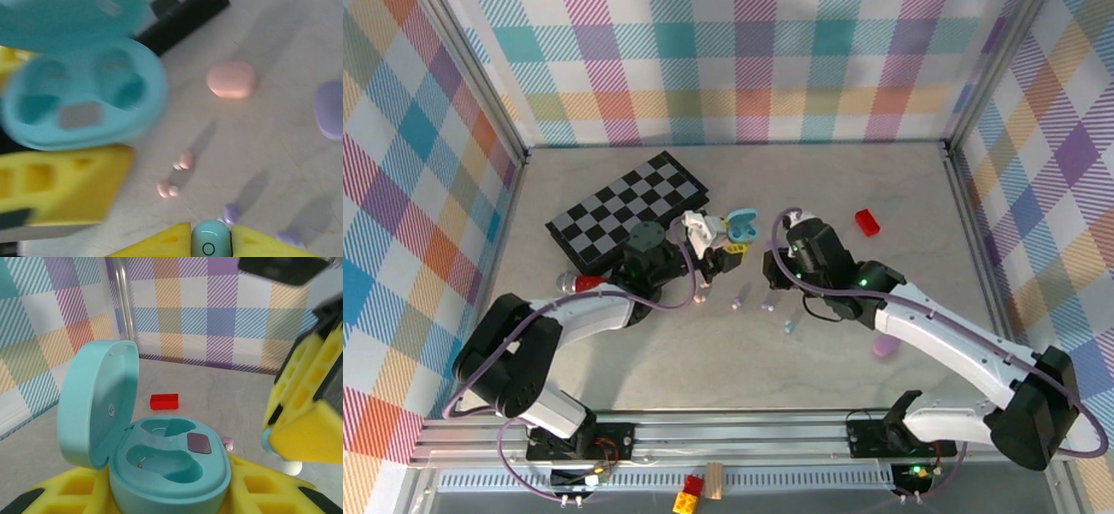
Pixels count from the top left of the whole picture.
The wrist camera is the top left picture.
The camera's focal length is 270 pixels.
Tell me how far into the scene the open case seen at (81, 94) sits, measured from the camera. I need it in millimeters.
93 mm
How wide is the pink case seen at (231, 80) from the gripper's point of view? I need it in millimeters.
62 mm
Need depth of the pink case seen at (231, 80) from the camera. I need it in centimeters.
31.7 cm
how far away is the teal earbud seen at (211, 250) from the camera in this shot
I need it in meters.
0.082 m
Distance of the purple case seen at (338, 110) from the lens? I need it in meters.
0.256 m
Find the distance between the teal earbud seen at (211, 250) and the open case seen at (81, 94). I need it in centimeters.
6.8 cm
